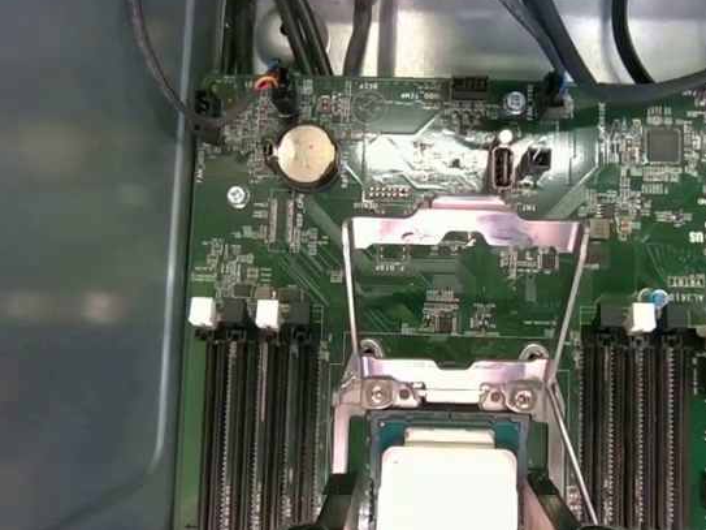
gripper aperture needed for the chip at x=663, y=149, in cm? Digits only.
1.2
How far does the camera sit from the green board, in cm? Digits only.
17.7
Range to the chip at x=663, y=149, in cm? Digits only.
17.7
